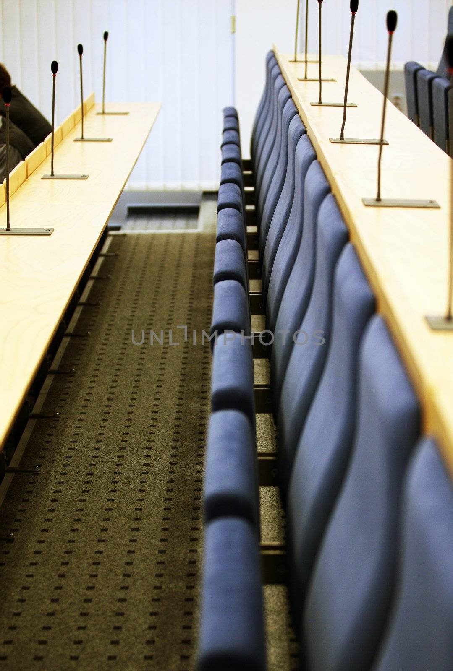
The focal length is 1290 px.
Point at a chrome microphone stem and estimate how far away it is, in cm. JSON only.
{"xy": [383, 110], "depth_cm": 279.6}
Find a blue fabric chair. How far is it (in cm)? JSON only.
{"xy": [326, 428], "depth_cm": 230.7}
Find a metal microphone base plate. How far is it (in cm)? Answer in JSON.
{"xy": [400, 203], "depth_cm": 272.9}
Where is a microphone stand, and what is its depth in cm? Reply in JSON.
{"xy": [381, 141], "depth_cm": 276.3}
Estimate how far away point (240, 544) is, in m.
2.03
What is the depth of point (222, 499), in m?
2.09
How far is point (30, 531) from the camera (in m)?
3.27
